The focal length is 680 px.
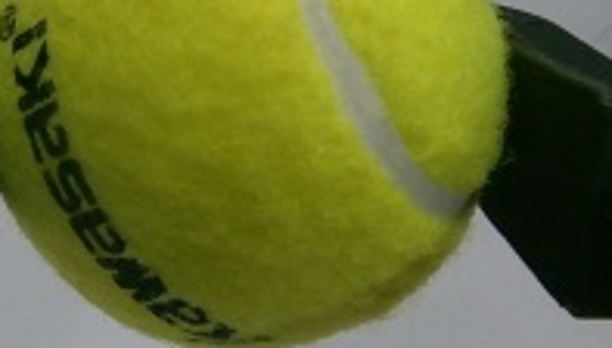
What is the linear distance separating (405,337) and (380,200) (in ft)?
0.697

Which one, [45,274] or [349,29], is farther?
[45,274]

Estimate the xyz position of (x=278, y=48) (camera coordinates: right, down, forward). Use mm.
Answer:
(-2, -10, 55)

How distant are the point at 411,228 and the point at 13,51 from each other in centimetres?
4.1

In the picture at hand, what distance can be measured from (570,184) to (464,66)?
0.030 meters

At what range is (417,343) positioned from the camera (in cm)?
26.6

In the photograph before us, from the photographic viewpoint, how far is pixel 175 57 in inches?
2.14

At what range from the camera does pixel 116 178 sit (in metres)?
0.058

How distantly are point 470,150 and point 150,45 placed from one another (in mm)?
34

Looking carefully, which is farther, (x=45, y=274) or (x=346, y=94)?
(x=45, y=274)

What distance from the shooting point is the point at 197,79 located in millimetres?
55

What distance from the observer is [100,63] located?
0.182ft

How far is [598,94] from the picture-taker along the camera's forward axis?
8.5 cm

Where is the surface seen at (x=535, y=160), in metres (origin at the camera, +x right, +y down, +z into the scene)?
(0.029, -0.002, 0.095)

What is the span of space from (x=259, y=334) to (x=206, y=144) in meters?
0.024

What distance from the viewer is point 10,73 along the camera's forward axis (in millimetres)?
60

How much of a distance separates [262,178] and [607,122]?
0.046m

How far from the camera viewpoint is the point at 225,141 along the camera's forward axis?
0.056 metres

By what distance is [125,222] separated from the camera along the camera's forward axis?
0.195ft

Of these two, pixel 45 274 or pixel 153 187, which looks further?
pixel 45 274

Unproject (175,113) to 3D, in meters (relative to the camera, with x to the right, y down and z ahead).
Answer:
(-0.011, -0.005, 0.055)
